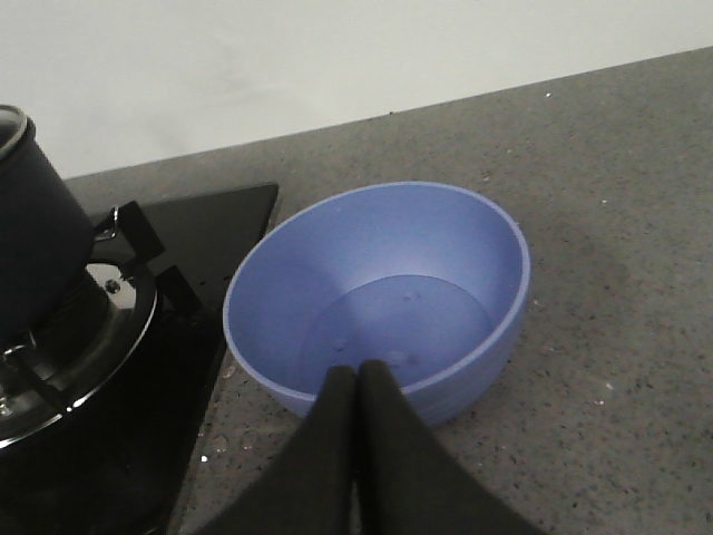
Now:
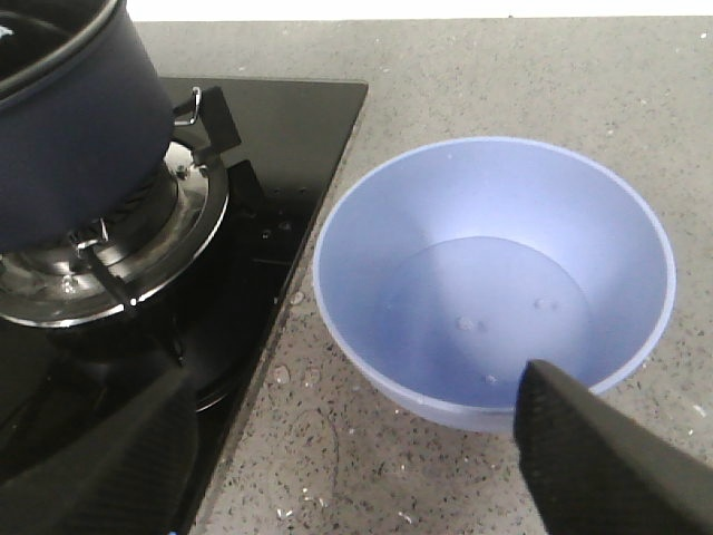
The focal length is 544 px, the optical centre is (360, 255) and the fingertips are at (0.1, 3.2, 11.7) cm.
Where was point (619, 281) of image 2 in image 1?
[498, 278]
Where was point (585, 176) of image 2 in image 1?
[451, 199]
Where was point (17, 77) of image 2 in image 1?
out of view
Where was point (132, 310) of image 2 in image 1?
[69, 416]
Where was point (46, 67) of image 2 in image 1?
out of view
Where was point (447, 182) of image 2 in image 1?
[342, 233]
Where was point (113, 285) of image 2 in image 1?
[47, 392]
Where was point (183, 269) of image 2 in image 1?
[117, 368]
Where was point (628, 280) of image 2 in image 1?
[503, 273]
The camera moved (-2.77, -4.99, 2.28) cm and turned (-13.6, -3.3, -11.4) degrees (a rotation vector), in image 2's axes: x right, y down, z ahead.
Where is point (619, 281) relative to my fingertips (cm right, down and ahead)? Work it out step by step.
Same point in image 1: (498, 278)
Lens distortion: small
With the camera's turn undone = (498, 278) rotated by (13.6, 3.3, 11.4) degrees = (539, 179)
Disparity in y = 179 - 281 = -102 px
Pixels from centre = 179 - 255 = -76 px
Depth = (focal length * move down - pixels from centre * move ahead) / disparity = (544 * (-4.99) - (-76) * 2.28) / (-102) = (-2714.56 - (-173.28)) / (-102) = -2541.28 / (-102) = 24.9 cm
Right of the camera ~ 11.7 cm
Down from the camera ~ 1.2 cm
Offset = (right, down, depth) - fingertips = (11.7, 1.2, 24.9) - (0.1, 3.2, 11.7) = (11.6, -2.0, 13.2) cm
Would closing now pinch that exact spot? no
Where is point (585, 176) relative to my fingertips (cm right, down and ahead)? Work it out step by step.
Same point in image 1: (451, 199)
Lens distortion: small
With the camera's turn undone = (451, 199) rotated by (13.6, 3.3, 11.4) degrees = (512, 86)
Disparity in y = 86 - 176 = -90 px
Pixels from centre = 86 - 255 = -169 px
Depth = (focal length * move down - pixels from centre * move ahead) / disparity = (544 * (-4.99) - (-169) * 2.28) / (-90) = (-2714.56 - (-385.32)) / (-90) = -2329.24 / (-90) = 25.9 cm
Right of the camera = (x - centre x) * depth / focal length = (585 - 360) * 25.9 / 544 = 10.7 cm
Down from the camera = (y - centre y) * depth / focal length = (176 - 255) * 25.9 / 544 = -3.8 cm
Offset = (right, down, depth) - fingertips = (10.7, -3.8, 25.9) - (0.1, 3.2, 11.7) = (10.6, -7.0, 14.2) cm
Would closing now pinch that exact spot? no
